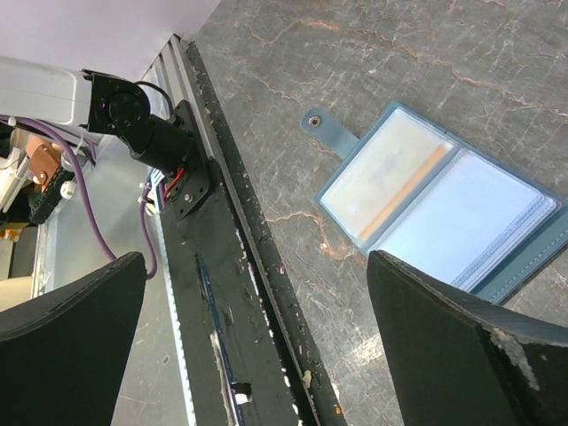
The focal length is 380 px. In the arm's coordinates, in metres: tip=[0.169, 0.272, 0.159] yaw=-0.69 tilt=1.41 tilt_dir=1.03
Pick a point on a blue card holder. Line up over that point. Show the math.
Blue card holder: pixel (563, 226)
Going straight down, the gripper lands at: (413, 316)
Offset right in the picture ≈ 0.091 m
Offset up in the picture ≈ 0.033 m
Picture right, in the arm's axes = (cos(yaw), sin(yaw)) = (cos(-0.69), sin(-0.69)) = (0.771, -0.637)
Picture up, in the arm's axes = (-sin(yaw), cos(yaw)) = (0.637, 0.771)
Move = offset right * picture right + offset up * picture up = 0.091 * (0.771, -0.637) + 0.033 * (0.637, 0.771) = (0.091, -0.033) m
Goal = tip + move = (0.169, 0.272) + (0.091, -0.033) = (0.260, 0.239) m
Distance to move = sqrt(0.091^2 + (-0.033)^2) = 0.097 m
Lined up before moving (within 0.02 m)? 0.097 >= 0.02, so no
